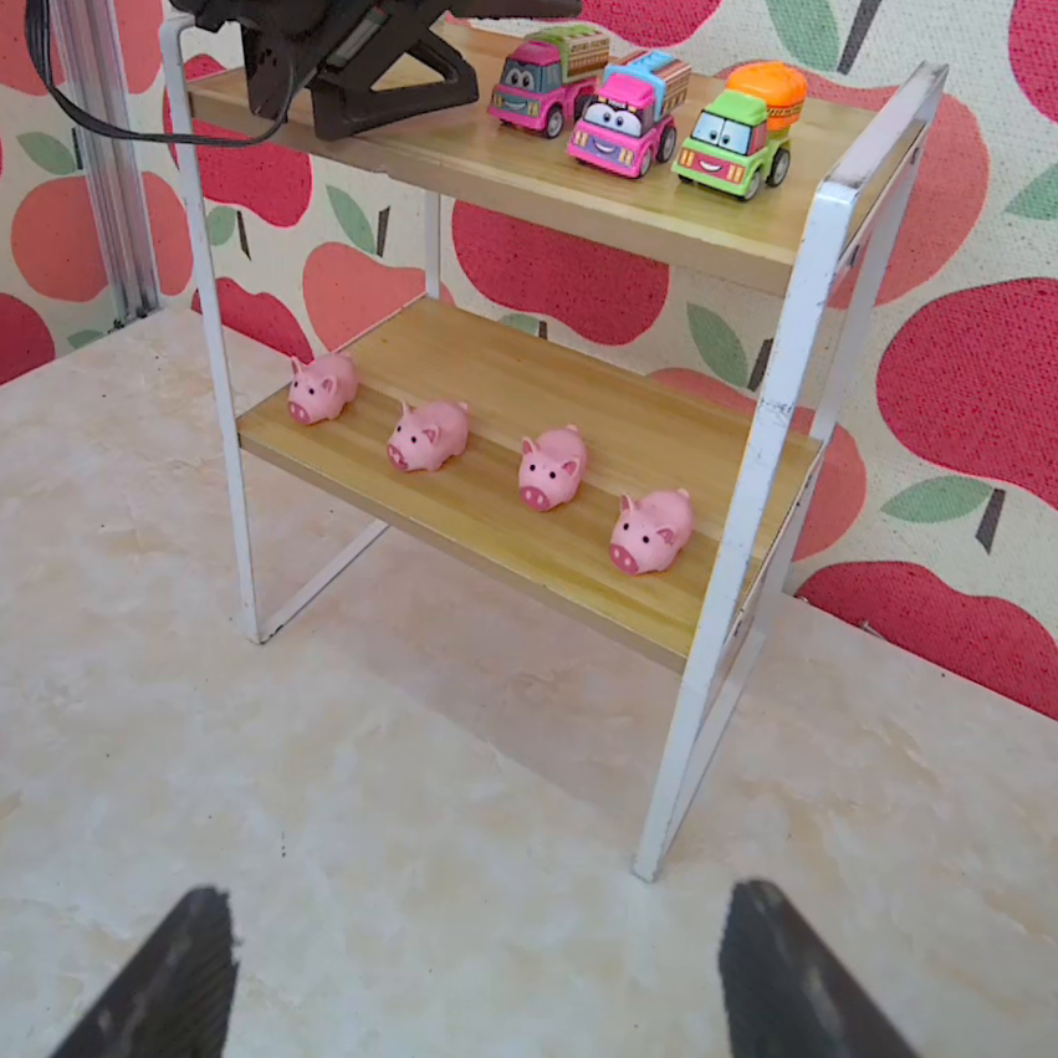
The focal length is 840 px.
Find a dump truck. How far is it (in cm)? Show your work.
Position in the image: (734, 152)
Edges: (724, 191), (765, 63)
Apparent size = sqrt((765 - 724)**2 + (191 - 63)**2) = 134 px
Physical size ~ 4.8 cm
Distance = focal length * physical size / apparent size = 840 * 4.8 / 134 = 30.1 cm
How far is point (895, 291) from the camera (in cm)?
52.7
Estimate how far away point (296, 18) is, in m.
0.265
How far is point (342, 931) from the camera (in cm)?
42.7
